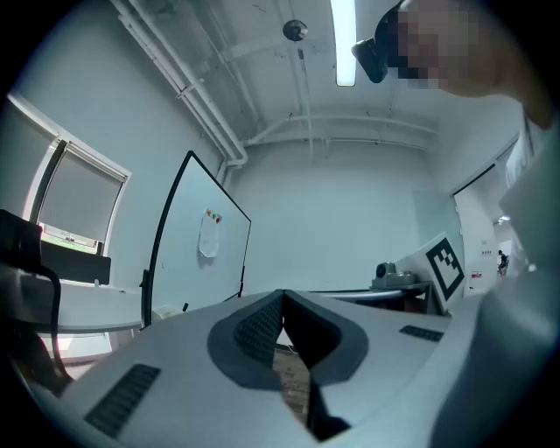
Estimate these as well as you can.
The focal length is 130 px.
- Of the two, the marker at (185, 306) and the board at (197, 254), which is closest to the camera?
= marker
